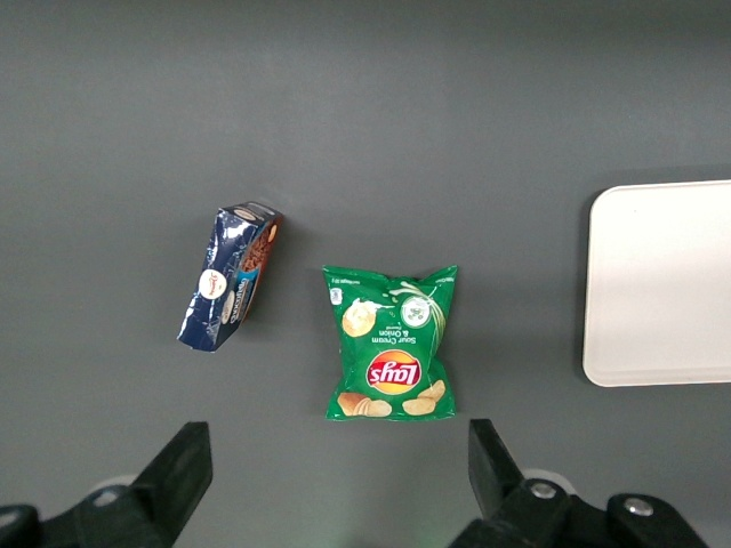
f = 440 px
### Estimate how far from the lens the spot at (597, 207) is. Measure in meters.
0.533 m

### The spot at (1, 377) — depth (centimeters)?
50.6 cm

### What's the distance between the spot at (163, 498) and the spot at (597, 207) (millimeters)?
555 mm

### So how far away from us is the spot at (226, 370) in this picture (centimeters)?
58.8 cm

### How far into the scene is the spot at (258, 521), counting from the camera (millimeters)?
635 mm

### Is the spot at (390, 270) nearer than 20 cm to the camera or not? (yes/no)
No

